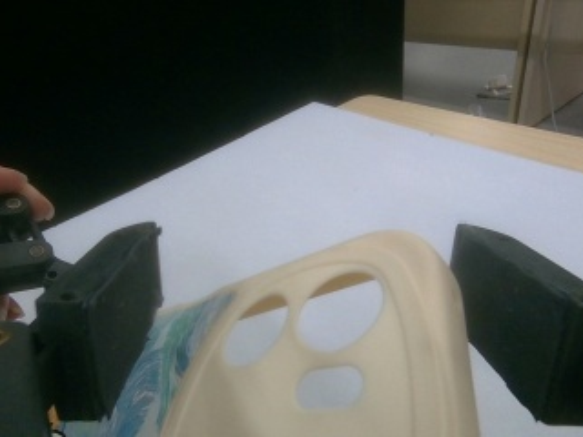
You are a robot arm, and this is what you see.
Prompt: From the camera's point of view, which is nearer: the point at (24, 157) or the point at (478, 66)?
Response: Going with the point at (24, 157).

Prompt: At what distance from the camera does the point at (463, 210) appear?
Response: The camera is 32.5 cm from the point at (463, 210).

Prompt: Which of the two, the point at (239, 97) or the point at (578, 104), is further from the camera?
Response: It would be the point at (578, 104).

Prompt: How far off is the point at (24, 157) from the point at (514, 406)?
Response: Around 87.7 cm, point to point.

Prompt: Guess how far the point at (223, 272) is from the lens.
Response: Roughly 31.3 cm.

